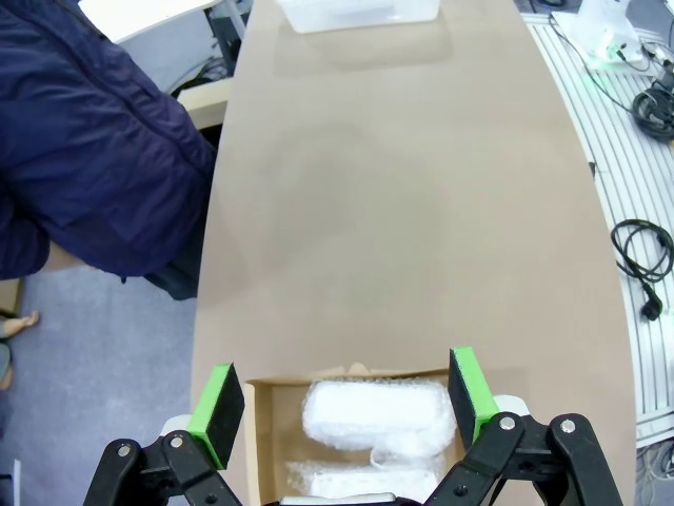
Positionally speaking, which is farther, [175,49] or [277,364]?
[175,49]

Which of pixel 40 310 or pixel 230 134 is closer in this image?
pixel 230 134

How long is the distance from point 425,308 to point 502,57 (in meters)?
0.488

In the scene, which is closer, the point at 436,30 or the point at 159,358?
the point at 436,30

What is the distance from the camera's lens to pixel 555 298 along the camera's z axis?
44.3cm

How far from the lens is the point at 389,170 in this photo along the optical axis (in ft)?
1.779

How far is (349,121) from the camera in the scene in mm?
585

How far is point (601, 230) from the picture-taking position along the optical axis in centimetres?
46.1

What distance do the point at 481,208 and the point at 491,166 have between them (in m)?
0.073

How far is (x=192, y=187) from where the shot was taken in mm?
640

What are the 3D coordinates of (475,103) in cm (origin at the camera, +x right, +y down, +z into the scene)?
(22.0, -25.3, 56.2)

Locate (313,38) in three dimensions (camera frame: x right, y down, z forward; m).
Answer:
(-0.054, -0.439, 0.673)

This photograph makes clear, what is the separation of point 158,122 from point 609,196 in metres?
0.831

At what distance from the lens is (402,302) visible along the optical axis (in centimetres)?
47.6

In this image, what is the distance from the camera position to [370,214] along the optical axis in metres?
0.523

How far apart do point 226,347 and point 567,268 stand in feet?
1.546

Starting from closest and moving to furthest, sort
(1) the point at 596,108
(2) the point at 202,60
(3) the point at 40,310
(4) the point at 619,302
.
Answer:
1. (4) the point at 619,302
2. (1) the point at 596,108
3. (3) the point at 40,310
4. (2) the point at 202,60

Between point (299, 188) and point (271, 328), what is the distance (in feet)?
0.683

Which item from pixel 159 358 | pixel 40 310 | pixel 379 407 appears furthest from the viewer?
pixel 40 310

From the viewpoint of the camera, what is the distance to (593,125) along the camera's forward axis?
2.180 feet

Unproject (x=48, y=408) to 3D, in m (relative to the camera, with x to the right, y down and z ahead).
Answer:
(-1.580, 0.808, 1.527)

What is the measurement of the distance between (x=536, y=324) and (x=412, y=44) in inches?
20.87

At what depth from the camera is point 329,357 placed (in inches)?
18.38
